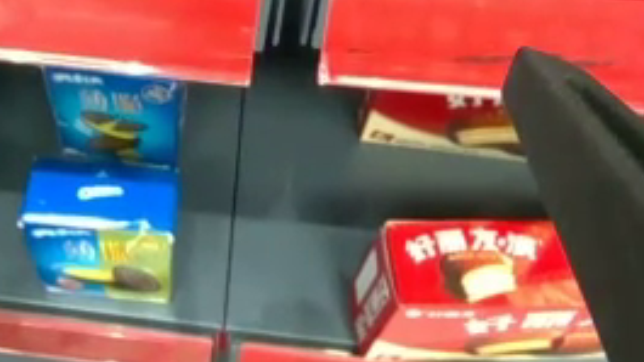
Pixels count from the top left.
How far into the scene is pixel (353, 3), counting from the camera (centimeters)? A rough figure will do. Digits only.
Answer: 23
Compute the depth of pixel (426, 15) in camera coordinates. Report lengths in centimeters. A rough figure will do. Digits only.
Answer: 24
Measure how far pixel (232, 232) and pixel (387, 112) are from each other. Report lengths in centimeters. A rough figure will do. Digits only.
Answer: 15
